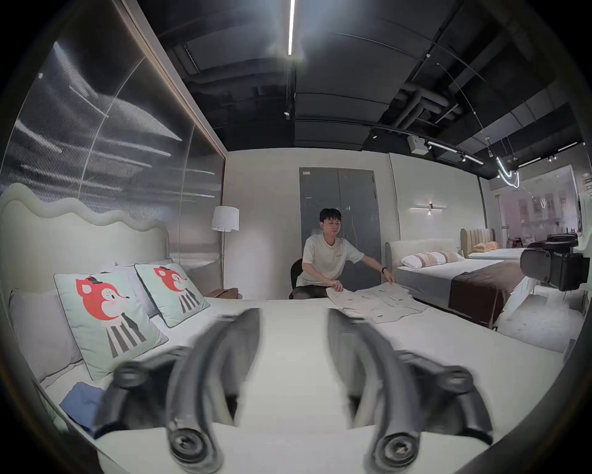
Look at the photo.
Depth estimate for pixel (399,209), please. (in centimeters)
About 295.8 centimeters.

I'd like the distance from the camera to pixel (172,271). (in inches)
It's about 36.0 inches away.

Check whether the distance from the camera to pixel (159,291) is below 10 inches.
No.

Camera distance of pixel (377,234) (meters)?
2.942 meters, roughly.

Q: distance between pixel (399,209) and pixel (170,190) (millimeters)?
I get 3570 millimeters.

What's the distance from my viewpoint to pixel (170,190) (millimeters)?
Depth: 1423 millimeters.

